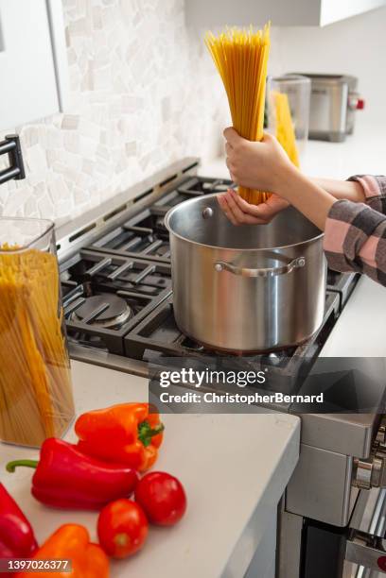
Query: Can you measure the orange bell pepper seen at [121, 434] to the red chili pepper seen at [76, 478] (centimeters)? Answer in a sentence.
Result: The red chili pepper seen at [76, 478] lies at a distance from the orange bell pepper seen at [121, 434] of about 9 cm.
Query: how far away is the orange bell pepper seen at [121, 434] from the camera in this shot
Give it in centimeters. Answer in a sentence.
Result: The distance between the lens and the orange bell pepper seen at [121, 434] is 135 cm.
Query: Looking at this photo, what's the depth of the stainless steel toaster (centimeters)? Answer in a sentence.
Result: The stainless steel toaster appears at a camera distance of 279 cm.
Query: Camera-to-red chili pepper seen at [76, 478] range (centimeters)? Answer in a sentence.
Result: In camera coordinates, the red chili pepper seen at [76, 478] has a depth of 130 cm.
Query: Between the large cooking pot seen at [245, 278] and the glass jar of spaghetti seen at [289, 112], which is further from where the shot was taken? Answer in a sentence.
Result: Comparing the large cooking pot seen at [245, 278] and the glass jar of spaghetti seen at [289, 112], the more distant object is the glass jar of spaghetti.
Query: Estimate the true distance between the stainless steel toaster seen at [332, 106] and the glass jar of spaghetti seen at [289, 112]. Give it in centimeters. Answer in a sentence.
Result: A string stretched from the stainless steel toaster seen at [332, 106] to the glass jar of spaghetti seen at [289, 112] would measure 36 cm.
